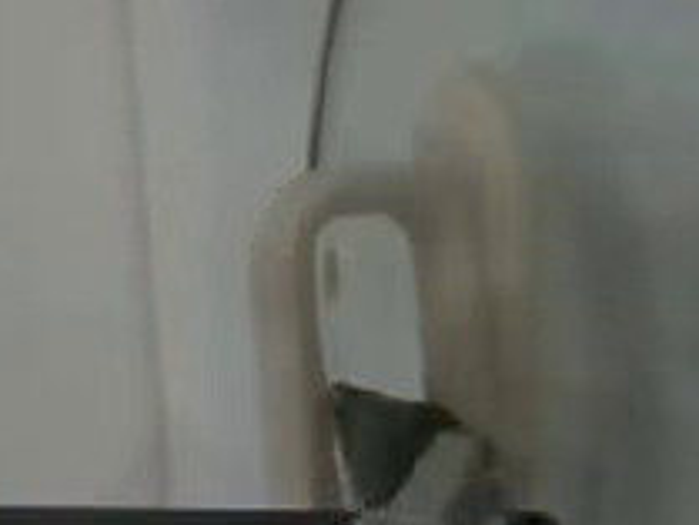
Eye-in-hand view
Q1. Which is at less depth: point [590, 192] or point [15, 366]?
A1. point [590, 192]

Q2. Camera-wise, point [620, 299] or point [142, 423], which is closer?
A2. point [620, 299]

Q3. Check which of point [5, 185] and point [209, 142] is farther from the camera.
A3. point [5, 185]

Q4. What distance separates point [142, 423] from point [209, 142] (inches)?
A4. 7.4

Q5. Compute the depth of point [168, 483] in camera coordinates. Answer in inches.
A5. 22.7

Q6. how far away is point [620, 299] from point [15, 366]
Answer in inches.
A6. 15.6

